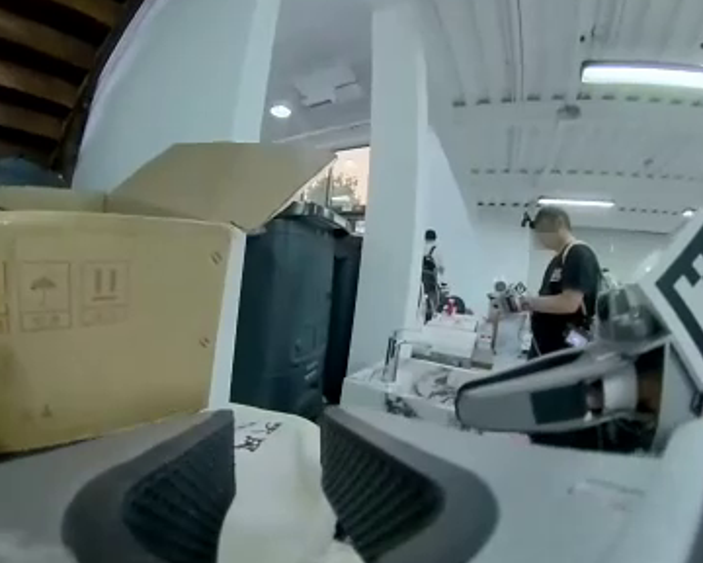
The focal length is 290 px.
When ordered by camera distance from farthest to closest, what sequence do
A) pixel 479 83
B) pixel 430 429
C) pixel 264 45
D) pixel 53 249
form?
pixel 479 83
pixel 264 45
pixel 53 249
pixel 430 429

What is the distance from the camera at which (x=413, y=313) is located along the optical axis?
54.54 inches

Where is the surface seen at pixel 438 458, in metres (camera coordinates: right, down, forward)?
(0.025, 0.047, 0.075)

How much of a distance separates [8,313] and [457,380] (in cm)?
122.8

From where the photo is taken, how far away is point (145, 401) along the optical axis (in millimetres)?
300

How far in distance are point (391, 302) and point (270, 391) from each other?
0.652m

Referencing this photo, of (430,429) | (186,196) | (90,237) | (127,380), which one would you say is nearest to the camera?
(430,429)

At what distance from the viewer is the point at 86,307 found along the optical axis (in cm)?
21.5

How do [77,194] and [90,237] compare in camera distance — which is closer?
[90,237]

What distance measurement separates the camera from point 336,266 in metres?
1.539

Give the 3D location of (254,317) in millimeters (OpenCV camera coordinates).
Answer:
(-300, 119, 893)

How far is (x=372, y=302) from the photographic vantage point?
135.6cm

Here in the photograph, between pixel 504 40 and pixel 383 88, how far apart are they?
1.271 m

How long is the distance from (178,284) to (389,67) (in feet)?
5.217

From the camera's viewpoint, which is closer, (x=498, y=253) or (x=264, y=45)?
(x=264, y=45)

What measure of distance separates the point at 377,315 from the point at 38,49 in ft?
7.097

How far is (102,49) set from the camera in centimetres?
92.2

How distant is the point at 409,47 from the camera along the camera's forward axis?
4.308 ft

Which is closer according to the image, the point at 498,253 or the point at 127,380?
the point at 127,380

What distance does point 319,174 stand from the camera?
47.8 centimetres

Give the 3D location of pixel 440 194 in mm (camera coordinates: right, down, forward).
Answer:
(1140, -1067, 3694)

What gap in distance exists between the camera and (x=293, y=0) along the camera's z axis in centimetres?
155.5

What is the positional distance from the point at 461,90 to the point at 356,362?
2.536 m
